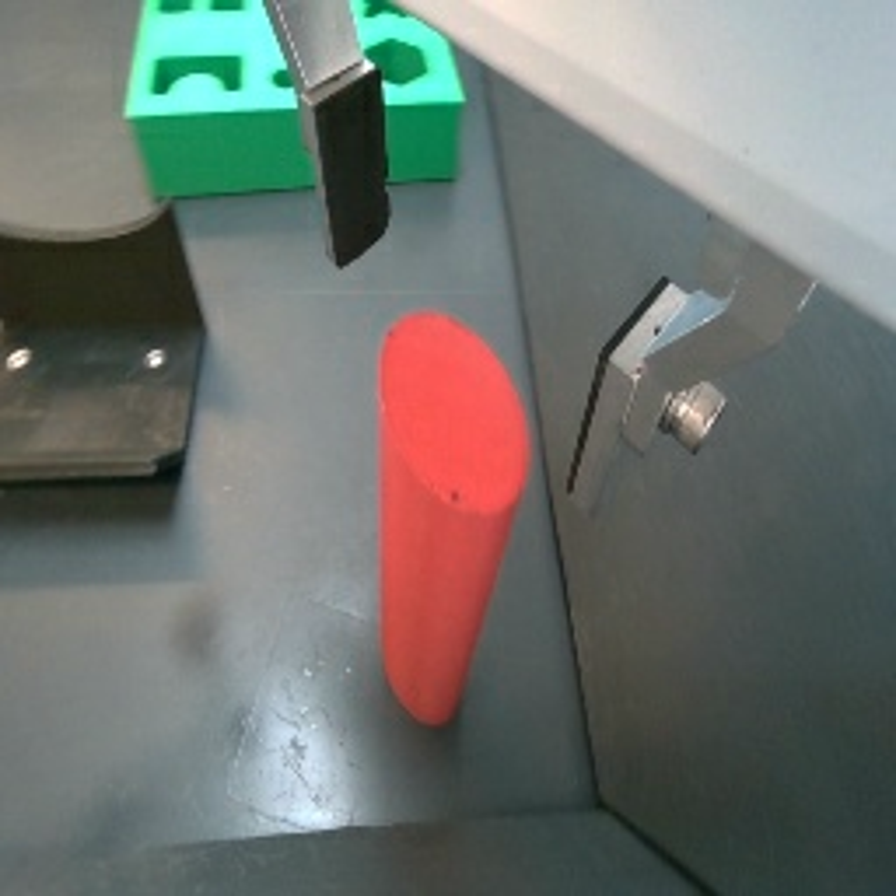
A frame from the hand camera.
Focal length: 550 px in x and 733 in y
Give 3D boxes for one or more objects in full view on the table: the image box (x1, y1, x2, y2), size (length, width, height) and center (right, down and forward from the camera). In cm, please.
red oval cylinder: [378, 312, 528, 724], [5.1, 3.7, 15.2], [-0.6, 3.5, 20.7] cm

